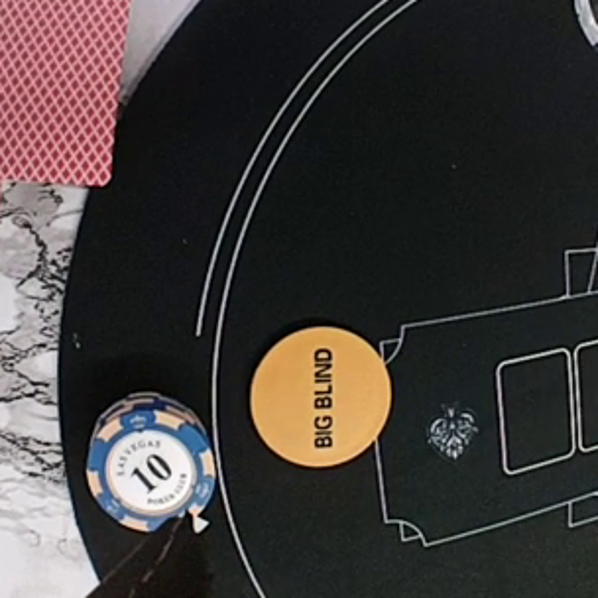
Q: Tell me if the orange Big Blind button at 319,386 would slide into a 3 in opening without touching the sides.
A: Yes
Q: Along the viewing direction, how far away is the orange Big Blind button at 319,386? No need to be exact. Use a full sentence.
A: The depth of the orange Big Blind button at 319,386 is 22 cm.
